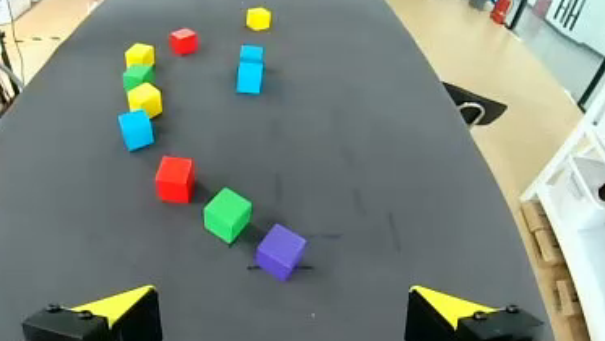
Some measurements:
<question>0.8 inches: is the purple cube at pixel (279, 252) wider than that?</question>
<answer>Yep</answer>
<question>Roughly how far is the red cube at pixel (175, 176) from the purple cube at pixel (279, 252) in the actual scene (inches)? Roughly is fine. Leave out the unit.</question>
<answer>5</answer>
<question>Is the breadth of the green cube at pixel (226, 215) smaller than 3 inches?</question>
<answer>Yep</answer>
